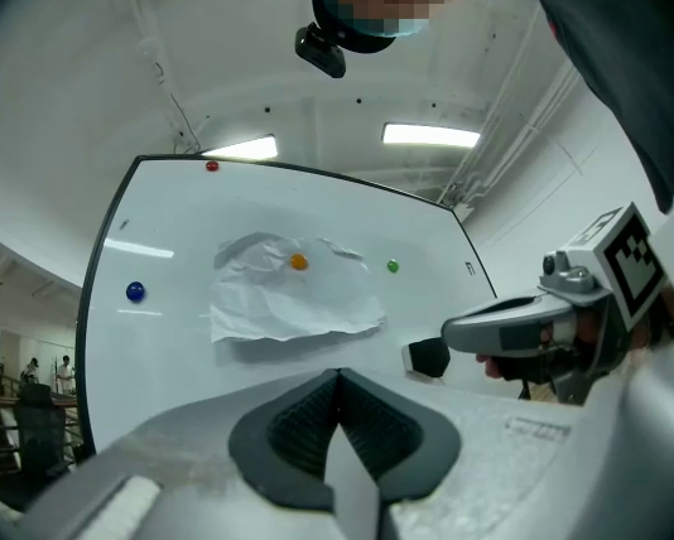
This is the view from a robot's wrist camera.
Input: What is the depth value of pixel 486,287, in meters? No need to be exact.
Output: 0.7
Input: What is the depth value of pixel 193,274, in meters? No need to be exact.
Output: 0.3
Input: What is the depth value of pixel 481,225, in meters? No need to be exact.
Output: 3.2
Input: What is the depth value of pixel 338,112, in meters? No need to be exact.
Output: 1.9
